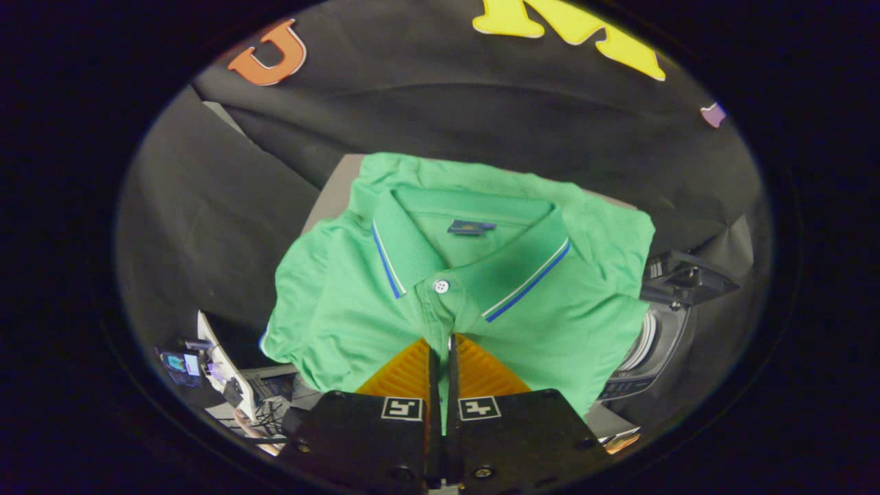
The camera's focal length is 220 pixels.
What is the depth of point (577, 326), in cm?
14.5
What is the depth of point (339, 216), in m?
0.20
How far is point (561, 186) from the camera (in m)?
0.19
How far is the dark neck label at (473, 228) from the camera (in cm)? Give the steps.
True size ≈ 3.4 cm
Edges: (450, 226), (492, 230)
Size in the image = √((492 - 450)² + (230 - 226)²) = 42 px
Distance from the camera = focal length · true size / size in the image = 220 · 3.4 / 42 = 17.8 cm
